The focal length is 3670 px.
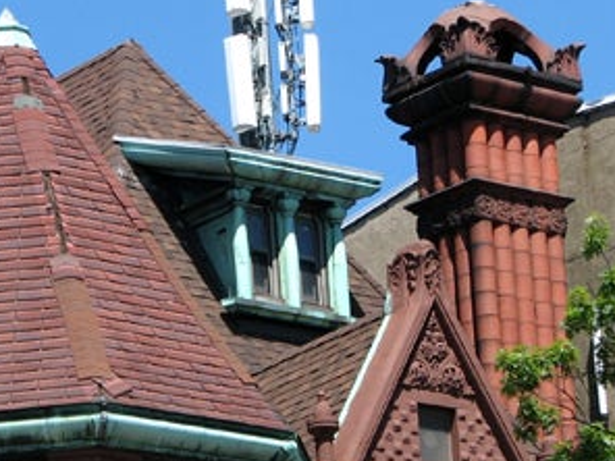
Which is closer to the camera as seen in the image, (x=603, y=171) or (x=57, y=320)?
(x=57, y=320)

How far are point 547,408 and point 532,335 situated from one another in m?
8.73

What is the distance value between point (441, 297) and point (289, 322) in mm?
5021

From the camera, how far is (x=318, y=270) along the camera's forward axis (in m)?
48.9

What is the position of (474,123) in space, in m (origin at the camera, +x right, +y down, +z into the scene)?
(2.29, -1.47, 50.43)

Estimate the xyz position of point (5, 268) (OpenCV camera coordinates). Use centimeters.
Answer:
(-333, 42, 4039)

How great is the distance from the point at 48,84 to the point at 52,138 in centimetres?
110

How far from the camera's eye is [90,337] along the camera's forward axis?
39.1 meters

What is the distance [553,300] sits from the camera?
50.5m

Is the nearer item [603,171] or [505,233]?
[505,233]

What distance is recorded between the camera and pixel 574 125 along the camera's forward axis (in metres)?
61.1

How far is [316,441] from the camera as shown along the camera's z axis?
41.4 m

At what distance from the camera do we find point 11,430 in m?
38.2

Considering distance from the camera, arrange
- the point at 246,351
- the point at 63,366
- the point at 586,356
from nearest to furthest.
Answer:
the point at 63,366
the point at 246,351
the point at 586,356

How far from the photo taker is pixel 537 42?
51.0 metres

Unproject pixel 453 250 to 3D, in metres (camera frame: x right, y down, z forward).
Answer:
(2.01, 0.27, 50.39)

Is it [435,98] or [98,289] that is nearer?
[98,289]

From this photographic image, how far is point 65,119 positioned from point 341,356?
4.35m

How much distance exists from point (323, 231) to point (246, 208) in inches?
63.2

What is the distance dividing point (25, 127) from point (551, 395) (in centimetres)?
1127

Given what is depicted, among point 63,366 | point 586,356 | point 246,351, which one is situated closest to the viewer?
point 63,366

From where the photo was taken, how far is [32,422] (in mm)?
38144

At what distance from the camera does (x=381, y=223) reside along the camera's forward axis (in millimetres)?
63718
